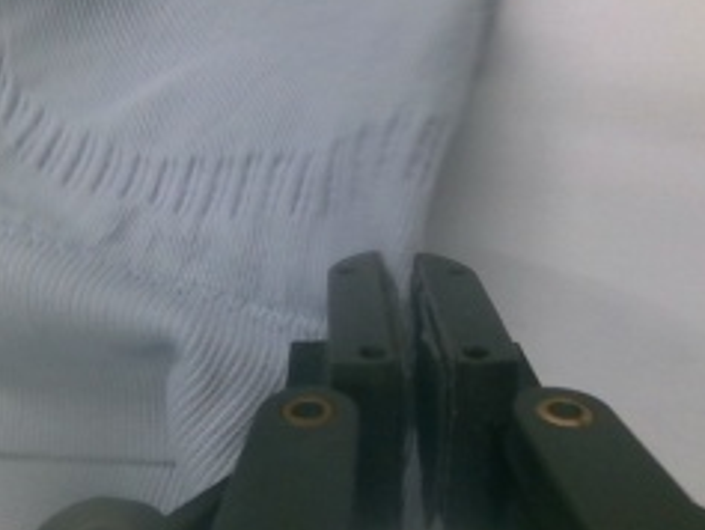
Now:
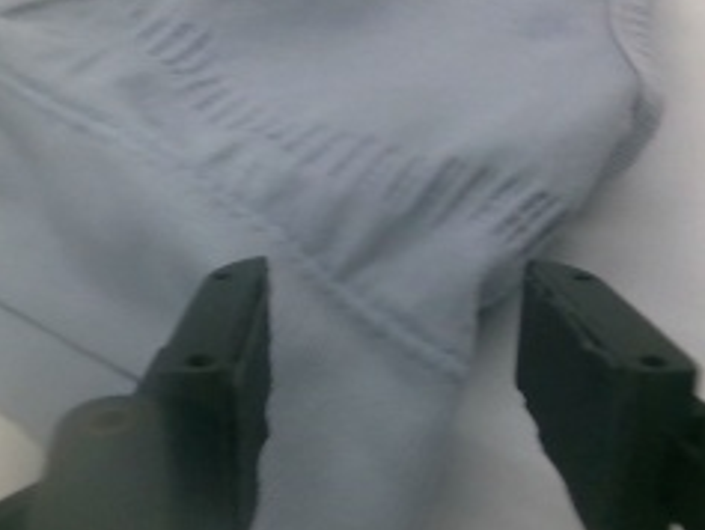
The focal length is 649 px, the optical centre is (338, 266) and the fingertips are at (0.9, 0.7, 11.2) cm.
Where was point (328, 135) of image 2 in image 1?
[209, 169]
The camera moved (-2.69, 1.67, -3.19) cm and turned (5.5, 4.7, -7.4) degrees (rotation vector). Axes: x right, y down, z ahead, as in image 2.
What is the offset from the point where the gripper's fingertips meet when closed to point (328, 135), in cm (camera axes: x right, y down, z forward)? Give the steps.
Match in image 1: (209, 169)
Lens distortion: small
Without the rotation = (209, 169) rotated by (-5.5, -4.7, 7.4) degrees = (164, 211)
Parallax in x = 164 - 328 = -164 px
Pixels from centre = 164 - 338 = -174 px
Depth = (focal length · move right - pixels from centre · move ahead) / parallax = (649 · (-2.69) - (-174) · (-3.19)) / (-164) = (-1745.81 - 555.06) / (-164) = -2300.87 / (-164) = 14.0 cm
Right of the camera = (x - centre x) · depth / focal length = (328 - 338) · 14.0 / 649 = -0.2 cm
Down from the camera = (y - centre y) · depth / focal length = (135 - 266) · 14.0 / 649 = -2.8 cm
From the fingertips = (right, down, depth) - fingertips = (-0.2, -2.8, 14.0) - (0.9, 0.7, 11.2) = (-1.1, -3.5, 2.8) cm
Is that point where the fingertips would close? no
